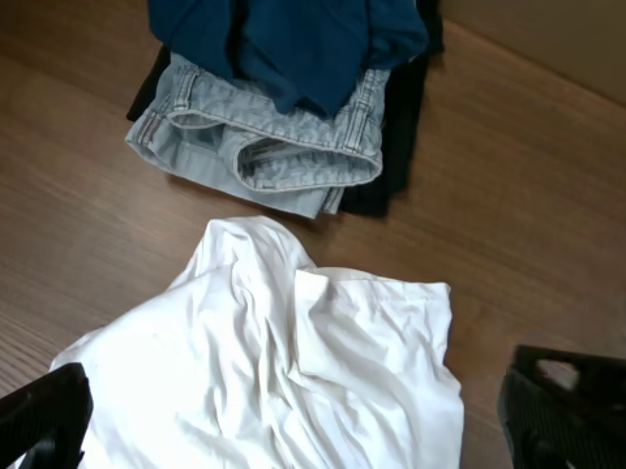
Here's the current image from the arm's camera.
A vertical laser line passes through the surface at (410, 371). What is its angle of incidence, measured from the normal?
3°.
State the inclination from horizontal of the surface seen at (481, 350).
0°.
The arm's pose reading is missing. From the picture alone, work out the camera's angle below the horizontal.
78°.
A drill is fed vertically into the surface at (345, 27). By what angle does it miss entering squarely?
22°.
